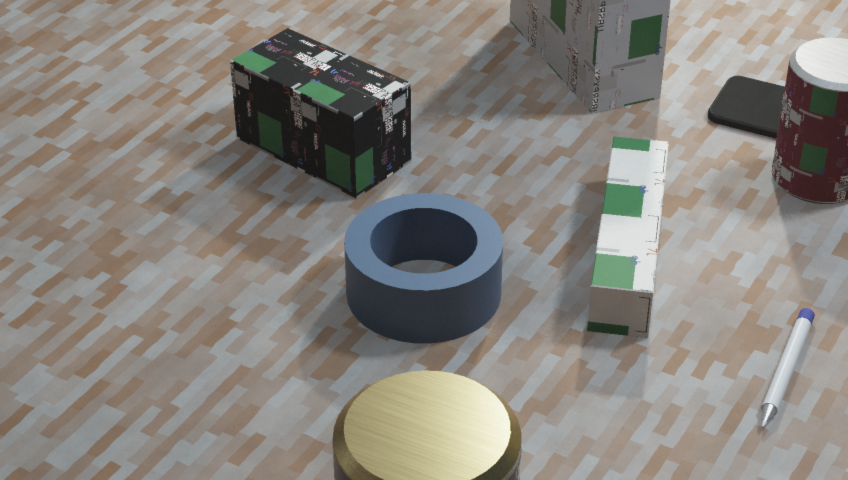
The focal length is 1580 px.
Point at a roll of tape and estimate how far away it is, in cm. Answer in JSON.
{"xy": [419, 295], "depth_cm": 107.5}
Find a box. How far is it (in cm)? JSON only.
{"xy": [628, 238], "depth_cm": 112.7}
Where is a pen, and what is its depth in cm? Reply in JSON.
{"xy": [787, 364], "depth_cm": 106.8}
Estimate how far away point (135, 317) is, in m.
1.124
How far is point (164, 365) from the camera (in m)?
1.084
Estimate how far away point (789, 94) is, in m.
1.198
